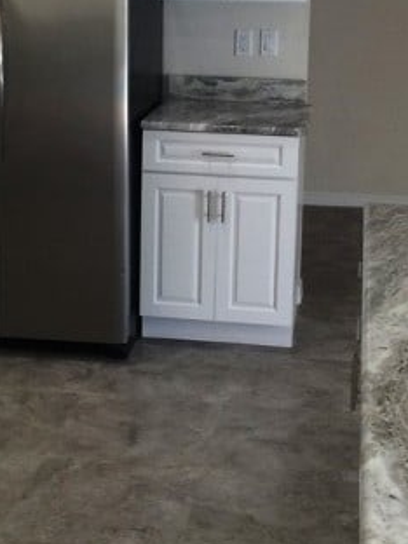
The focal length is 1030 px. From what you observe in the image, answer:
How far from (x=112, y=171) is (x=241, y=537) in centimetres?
148

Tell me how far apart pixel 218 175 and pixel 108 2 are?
0.80 metres

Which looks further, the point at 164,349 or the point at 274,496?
the point at 164,349

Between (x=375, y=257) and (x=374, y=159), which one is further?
(x=374, y=159)

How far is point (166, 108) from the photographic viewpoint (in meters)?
4.18

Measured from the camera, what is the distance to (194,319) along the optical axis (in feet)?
13.9

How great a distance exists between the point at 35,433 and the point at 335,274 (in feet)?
6.97

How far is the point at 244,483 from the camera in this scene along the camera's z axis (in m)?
3.25

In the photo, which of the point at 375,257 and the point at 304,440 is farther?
the point at 304,440

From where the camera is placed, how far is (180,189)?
403 cm

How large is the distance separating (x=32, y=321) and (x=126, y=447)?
2.73ft

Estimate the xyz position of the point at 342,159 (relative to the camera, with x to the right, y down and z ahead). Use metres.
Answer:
(0.85, -0.69, 6.30)

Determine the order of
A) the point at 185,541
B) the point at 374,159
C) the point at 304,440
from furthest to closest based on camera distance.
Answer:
the point at 374,159
the point at 304,440
the point at 185,541

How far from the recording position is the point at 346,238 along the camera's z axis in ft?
19.0

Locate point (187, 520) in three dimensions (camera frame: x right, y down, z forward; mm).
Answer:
(-48, 689, 3043)

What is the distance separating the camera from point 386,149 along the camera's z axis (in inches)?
245

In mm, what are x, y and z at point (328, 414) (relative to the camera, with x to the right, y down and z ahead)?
(433, 485, 3713)

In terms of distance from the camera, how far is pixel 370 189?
6.33 m

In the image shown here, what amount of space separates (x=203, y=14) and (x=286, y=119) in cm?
66

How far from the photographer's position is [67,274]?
400 centimetres

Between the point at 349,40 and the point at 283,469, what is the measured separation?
3424 millimetres

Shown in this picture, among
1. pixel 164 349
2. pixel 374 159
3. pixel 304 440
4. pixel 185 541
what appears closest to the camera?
pixel 185 541

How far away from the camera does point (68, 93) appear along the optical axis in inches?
149
